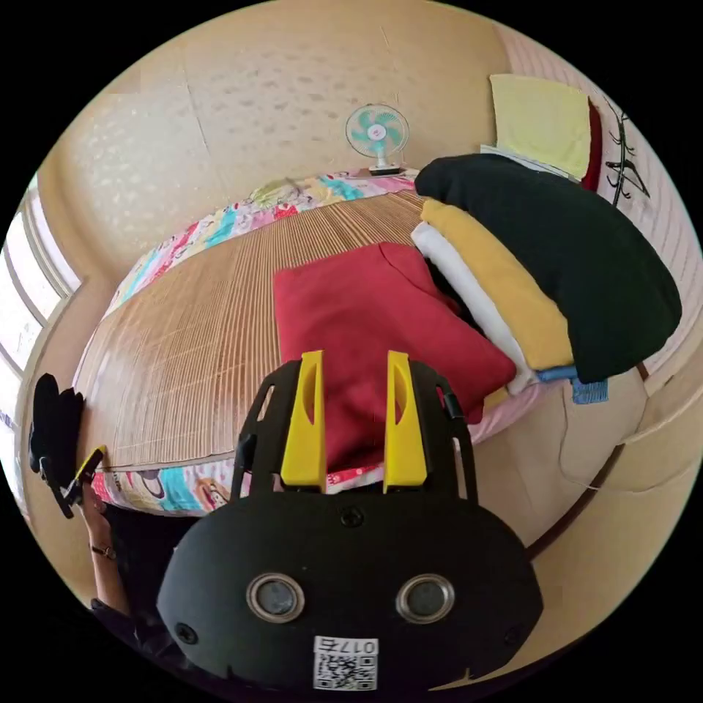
(1) Which of the two, point column 444, row 208 or point column 237, row 249, is further from the camera? Answer in JSON.
Solution: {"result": "point column 237, row 249"}
(2) Distance of point column 227, row 482 from the lens (cm)? A rough figure will do. Answer in JSON.
Solution: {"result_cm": 22}
(3) Give me the range from the camera to point column 173, row 337. Use cm. A rough figure will do. Answer in JSON.
Solution: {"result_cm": 39}
